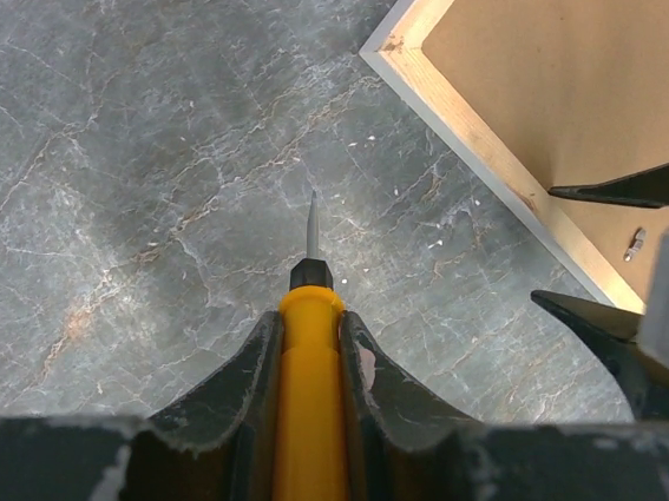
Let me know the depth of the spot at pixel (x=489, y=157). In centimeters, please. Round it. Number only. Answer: 27
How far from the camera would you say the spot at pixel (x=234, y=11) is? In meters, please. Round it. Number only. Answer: 0.22
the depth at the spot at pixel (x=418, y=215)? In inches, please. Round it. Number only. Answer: 11
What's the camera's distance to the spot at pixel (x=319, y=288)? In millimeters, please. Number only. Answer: 139
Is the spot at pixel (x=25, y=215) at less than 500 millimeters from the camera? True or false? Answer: true
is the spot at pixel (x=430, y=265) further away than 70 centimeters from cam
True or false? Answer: false
